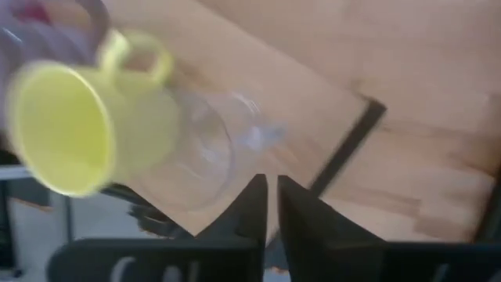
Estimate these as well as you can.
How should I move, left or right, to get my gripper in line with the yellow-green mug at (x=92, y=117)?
left

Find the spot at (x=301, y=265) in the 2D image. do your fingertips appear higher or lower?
higher

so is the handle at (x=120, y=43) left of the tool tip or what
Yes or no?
yes

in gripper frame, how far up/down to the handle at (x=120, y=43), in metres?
0.057 m up

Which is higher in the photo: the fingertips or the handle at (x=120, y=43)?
the handle at (x=120, y=43)

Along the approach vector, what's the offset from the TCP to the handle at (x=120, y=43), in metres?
approximately 0.082 m

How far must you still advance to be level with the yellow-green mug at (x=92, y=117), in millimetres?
approximately 108 mm

